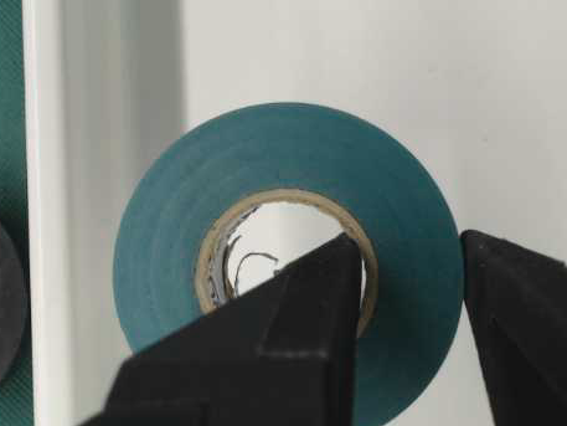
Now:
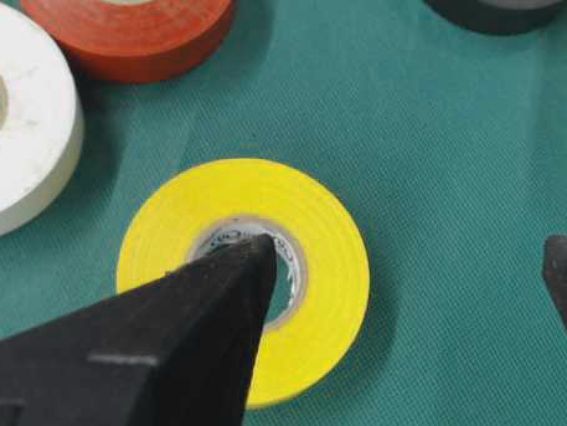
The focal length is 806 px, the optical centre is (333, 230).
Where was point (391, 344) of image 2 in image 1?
out of view
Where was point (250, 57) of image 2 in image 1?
out of view
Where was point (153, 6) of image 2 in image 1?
out of view
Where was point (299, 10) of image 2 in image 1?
out of view
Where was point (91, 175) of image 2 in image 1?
out of view
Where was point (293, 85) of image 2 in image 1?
out of view
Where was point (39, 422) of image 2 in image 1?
on the gripper
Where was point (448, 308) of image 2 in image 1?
out of view
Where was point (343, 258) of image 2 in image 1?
out of view
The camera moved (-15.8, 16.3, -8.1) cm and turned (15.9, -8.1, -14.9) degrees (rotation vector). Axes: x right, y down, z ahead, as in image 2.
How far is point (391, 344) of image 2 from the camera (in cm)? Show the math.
Match in image 1: out of view, so can't triangulate
Depth ~ 25.9 cm
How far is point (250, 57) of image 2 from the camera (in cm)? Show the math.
Match in image 1: out of view, so can't triangulate
Depth ~ 28.3 cm
